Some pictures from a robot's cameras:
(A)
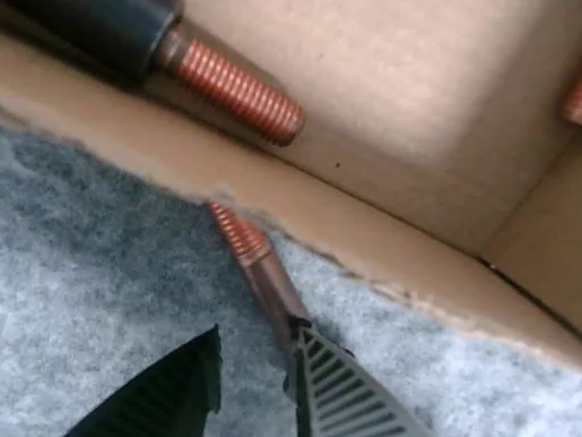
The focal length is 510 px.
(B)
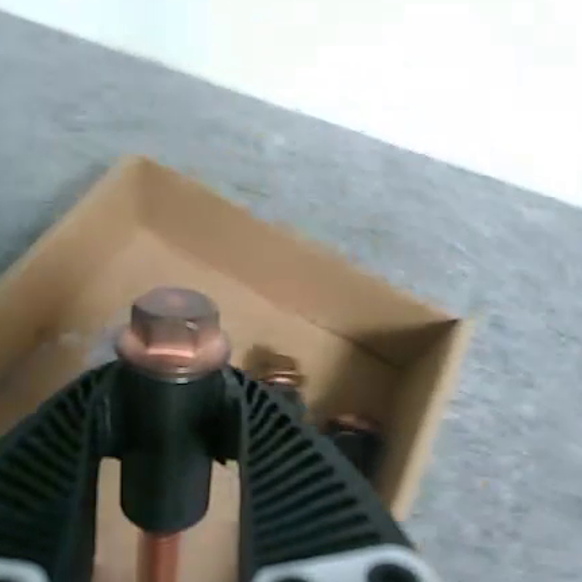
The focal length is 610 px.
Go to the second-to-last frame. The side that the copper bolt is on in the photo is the left.
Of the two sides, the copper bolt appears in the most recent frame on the left.
